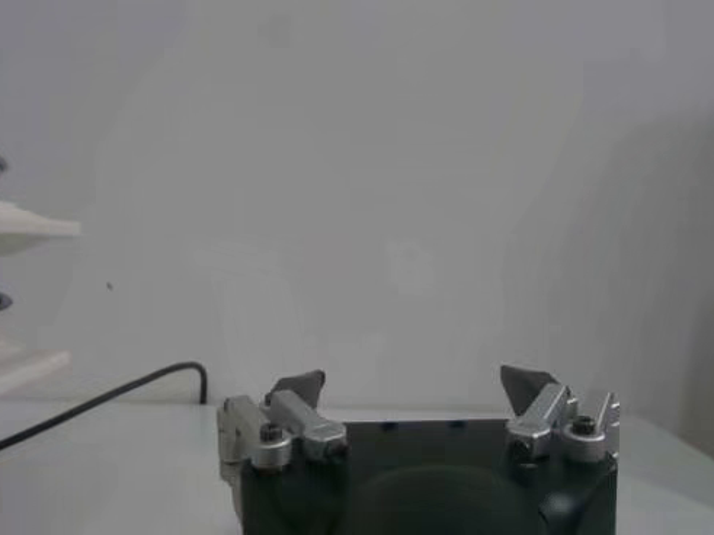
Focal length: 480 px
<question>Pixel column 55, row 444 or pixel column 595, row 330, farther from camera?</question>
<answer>Pixel column 595, row 330</answer>
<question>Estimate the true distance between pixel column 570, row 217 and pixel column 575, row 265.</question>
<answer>About 5.9 centimeters</answer>
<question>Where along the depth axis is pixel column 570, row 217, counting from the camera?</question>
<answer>About 56.2 centimeters</answer>
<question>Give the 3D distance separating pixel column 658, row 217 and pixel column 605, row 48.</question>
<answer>About 21.6 centimeters</answer>
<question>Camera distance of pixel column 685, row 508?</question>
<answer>About 31.1 centimeters</answer>
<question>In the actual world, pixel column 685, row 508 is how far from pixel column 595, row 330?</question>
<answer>About 28.4 centimeters</answer>
